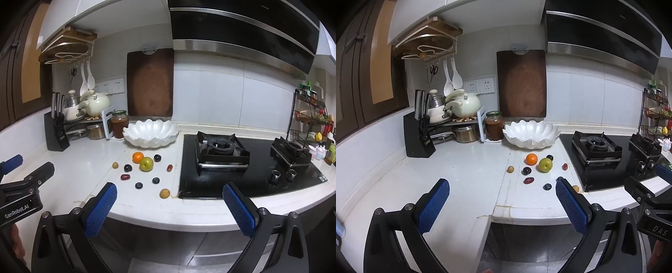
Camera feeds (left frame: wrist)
What's the spatial distance between the black gas stove at 241,159 and the green apple at 146,164?
[A] 339 millimetres [B] 79 millimetres [C] 164 millimetres [D] 704 millimetres
A
How far is the surface at 197,46 from where the picture was taken?
[A] 306 millimetres [B] 472 millimetres
B
What depth does the camera see the black gas stove at 241,159 at?
[A] 1198 millimetres [B] 421 millimetres [C] 710 millimetres
B
Estimate the distance from the camera to the wooden cutting board at 150,84.
[A] 654 millimetres [B] 360 millimetres [C] 1188 millimetres
A
Say which is more distant from the camera: the red date at 125,177 or the surface at 93,152.
[A] the surface at 93,152 [B] the red date at 125,177
A
is the jar at 119,124 nearer to camera compared to the green apple at 146,164
[A] No [B] Yes
A
Who's farther from the camera here, the white counter at 84,159 or the empty white scalloped bowl at 151,132?
[A] the empty white scalloped bowl [B] the white counter
A
